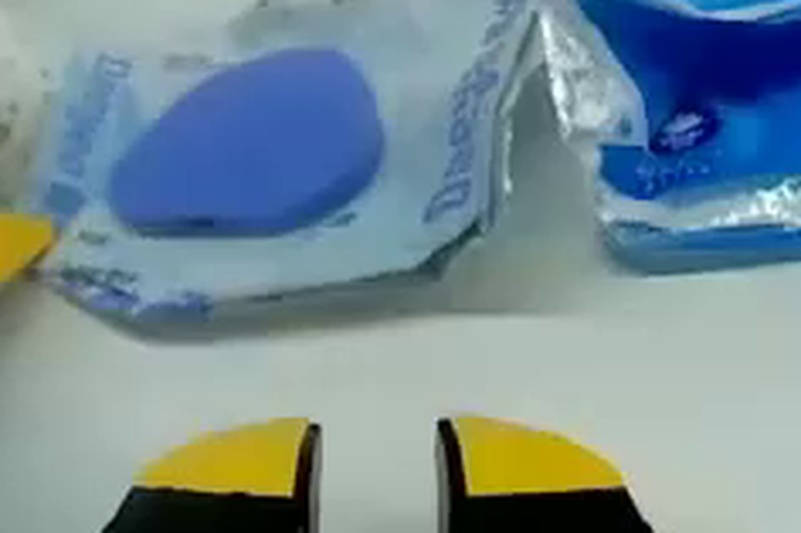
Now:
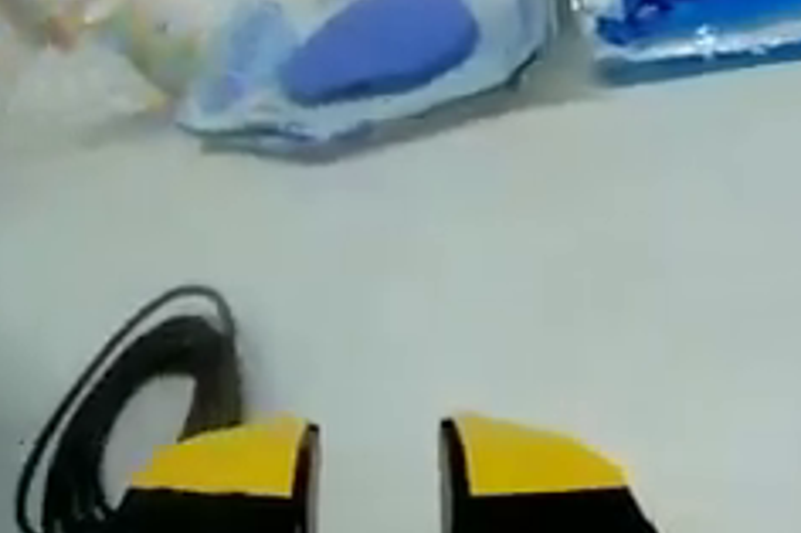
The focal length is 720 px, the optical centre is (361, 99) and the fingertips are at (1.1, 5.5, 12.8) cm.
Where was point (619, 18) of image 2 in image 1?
[639, 144]
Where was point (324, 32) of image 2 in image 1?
[173, 118]
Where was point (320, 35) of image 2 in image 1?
[168, 123]
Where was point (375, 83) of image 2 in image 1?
[227, 223]
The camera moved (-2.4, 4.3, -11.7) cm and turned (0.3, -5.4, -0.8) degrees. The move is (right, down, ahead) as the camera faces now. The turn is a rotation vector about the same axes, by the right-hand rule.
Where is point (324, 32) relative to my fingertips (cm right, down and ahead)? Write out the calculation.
Same point in image 1: (173, 118)
Lens distortion: small
With the camera's turn undone = (173, 118) rotated by (-0.3, 5.4, 0.8) degrees = (244, 119)
Parallax in y = 119 − 32 = 87 px
Pixels from centre = 119 − 99 = 20 px
Depth = (focal length × move down − pixels from centre × move ahead) ÷ parallax = (720 × 4.3 − 20 × (-11.7)) ÷ 87 = (3096 − (-234)) ÷ 87 = 3330 ÷ 87 = 38.3 cm
Right of the camera = (x − centre x) × depth ÷ focal length = (324 − 361) × 38.3 ÷ 720 = -2.0 cm
Down from the camera = (y − centre y) × depth ÷ focal length = (32 − 99) × 38.3 ÷ 720 = -3.6 cm
Offset = (right, down, depth) − fingertips = (-2.0, -3.6, 38.3) − (1.1, 5.5, 12.8) = (-3.1, -9.1, 25.5) cm
Between the fingers? no
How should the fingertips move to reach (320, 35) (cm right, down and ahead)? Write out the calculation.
Same point in image 1: (168, 123)
Lens distortion: small
With the camera's turn undone = (168, 123) rotated by (-0.3, 5.4, 0.8) degrees = (239, 124)
Parallax in y = 124 − 35 = 89 px
Pixels from centre = 124 − 99 = 25 px
Depth = (focal length × move down − pixels from centre × move ahead) ÷ parallax = (720 × 4.3 − 25 × (-11.7)) ÷ 89 = (3096 − (-292.5)) ÷ 89 = 3388.5 ÷ 89 = 38.1 cm
Right of the camera = (x − centre x) × depth ÷ focal length = (320 − 361) × 38.1 ÷ 720 = -2.2 cm
Down from the camera = (y − centre y) × depth ÷ focal length = (35 − 99) × 38.1 ÷ 720 = -3.4 cm
Offset = (right, down, depth) − fingertips = (-2.2, -3.4, 38.1) − (1.1, 5.5, 12.8) = (-3.3, -8.9, 25.3) cm
Between the fingers? no
